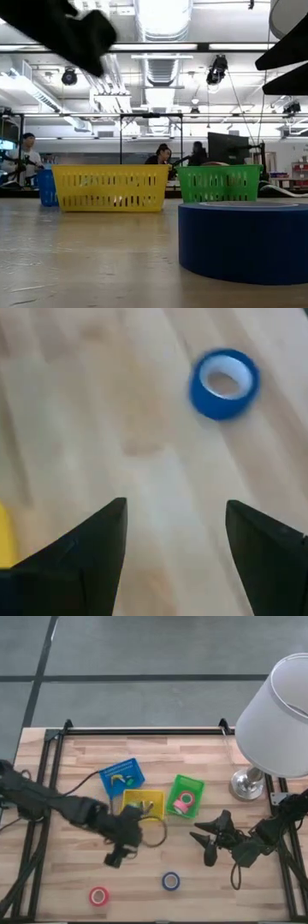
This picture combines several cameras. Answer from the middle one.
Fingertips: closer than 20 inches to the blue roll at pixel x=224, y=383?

Yep.

